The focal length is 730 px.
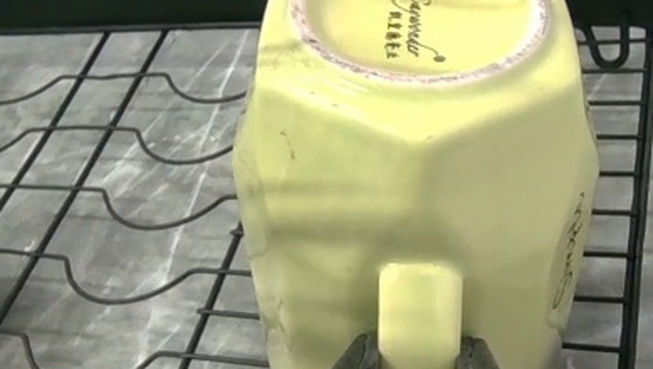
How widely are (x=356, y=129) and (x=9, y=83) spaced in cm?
35.0

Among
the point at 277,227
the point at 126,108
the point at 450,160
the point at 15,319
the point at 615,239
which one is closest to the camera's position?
the point at 450,160

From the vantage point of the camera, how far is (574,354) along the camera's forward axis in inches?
9.30

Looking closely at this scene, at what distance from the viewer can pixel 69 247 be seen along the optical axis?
0.330m

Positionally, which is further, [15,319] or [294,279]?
[15,319]

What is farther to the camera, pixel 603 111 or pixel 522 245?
pixel 603 111

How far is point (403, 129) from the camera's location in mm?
118

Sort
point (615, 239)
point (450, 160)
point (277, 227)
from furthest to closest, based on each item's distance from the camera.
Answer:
point (615, 239) > point (277, 227) > point (450, 160)

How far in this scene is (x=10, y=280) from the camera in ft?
1.070

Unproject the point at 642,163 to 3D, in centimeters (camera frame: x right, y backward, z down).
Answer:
(12.2, -26.9, -0.9)

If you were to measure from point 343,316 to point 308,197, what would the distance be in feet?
0.088

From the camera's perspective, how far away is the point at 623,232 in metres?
0.259

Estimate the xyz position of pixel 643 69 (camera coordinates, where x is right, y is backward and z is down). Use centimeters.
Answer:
(13.3, -29.4, -4.9)

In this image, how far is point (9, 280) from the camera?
0.326 metres

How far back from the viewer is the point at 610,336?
0.777ft

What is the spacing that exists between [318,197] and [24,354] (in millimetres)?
215

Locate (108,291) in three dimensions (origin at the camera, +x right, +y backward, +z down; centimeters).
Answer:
(-8.6, -30.8, 4.4)

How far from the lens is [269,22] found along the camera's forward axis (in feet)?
0.449

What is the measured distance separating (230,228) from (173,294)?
3.5cm

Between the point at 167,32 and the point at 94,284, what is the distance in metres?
0.150

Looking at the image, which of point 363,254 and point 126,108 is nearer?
point 363,254

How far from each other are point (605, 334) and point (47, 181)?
26.2cm

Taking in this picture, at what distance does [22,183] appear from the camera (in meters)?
0.369
